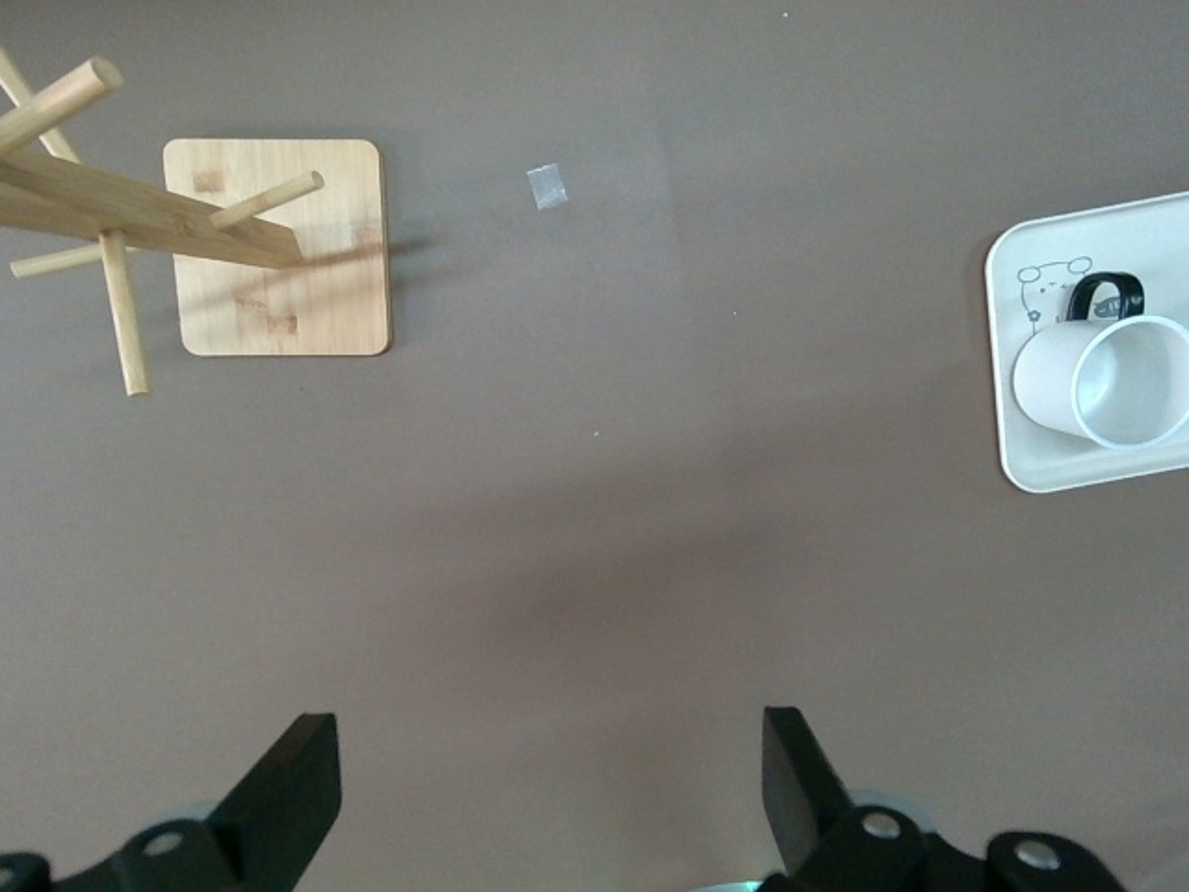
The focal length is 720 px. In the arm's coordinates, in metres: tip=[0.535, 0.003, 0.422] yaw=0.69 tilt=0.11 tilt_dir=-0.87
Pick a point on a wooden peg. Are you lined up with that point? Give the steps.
Wooden peg: pixel (114, 246)
Spot straight below the gripper: (586, 426)
Offset right in the picture: about -0.217 m
Offset up in the picture: about 0.127 m
Picture right, in the arm's axes = (cos(yaw), sin(yaw)) = (cos(0.69), sin(0.69)) = (0.771, 0.637)
Picture up, in the arm's axes = (-sin(yaw), cos(yaw)) = (-0.637, 0.771)
Move = offset right * picture right + offset up * picture up = -0.217 * (0.771, 0.637) + 0.127 * (-0.637, 0.771) = (-0.248, -0.040) m
Target = tip + move = (0.535, 0.003) + (-0.248, -0.040) = (0.287, -0.037) m
Distance to move = sqrt((-0.248)^2 + (-0.040)^2) = 0.251 m
Lined up (within 0.02 m)? 0.251 >= 0.02, so no
